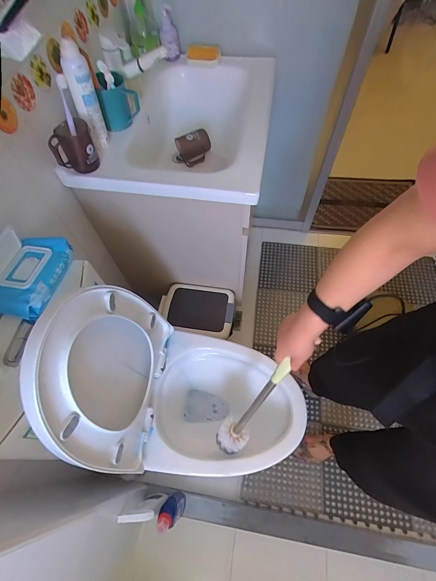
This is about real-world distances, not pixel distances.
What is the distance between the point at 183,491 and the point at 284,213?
136.4cm

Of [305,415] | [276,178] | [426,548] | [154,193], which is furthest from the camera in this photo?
[276,178]

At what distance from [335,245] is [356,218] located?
0.852 ft

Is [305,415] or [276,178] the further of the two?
[276,178]

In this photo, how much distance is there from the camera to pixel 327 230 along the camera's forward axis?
1637mm

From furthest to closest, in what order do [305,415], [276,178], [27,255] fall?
[276,178] > [305,415] > [27,255]

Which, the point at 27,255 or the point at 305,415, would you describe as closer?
the point at 27,255

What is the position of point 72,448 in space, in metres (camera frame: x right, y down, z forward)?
(-0.268, 0.291, 0.538)

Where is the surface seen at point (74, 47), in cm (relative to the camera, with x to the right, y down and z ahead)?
(-27.9, -47.0, 56.5)

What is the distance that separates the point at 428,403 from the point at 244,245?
57.8 cm

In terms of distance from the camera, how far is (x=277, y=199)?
5.045 feet

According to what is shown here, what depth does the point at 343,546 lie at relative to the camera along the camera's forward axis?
95.6 cm

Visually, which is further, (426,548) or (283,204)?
(283,204)

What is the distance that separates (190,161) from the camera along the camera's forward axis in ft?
2.994

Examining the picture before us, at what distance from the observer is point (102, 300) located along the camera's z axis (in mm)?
586

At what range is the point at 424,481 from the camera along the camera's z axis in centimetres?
44.7

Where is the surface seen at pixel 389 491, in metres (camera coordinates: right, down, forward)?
(0.343, 0.402, 0.580)

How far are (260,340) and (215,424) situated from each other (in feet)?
1.584

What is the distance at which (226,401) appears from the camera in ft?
3.253

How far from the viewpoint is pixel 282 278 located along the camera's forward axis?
1503 millimetres

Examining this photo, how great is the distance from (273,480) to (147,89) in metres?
1.441

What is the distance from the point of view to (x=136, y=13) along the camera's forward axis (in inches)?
33.80

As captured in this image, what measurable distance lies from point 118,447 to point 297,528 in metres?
0.760
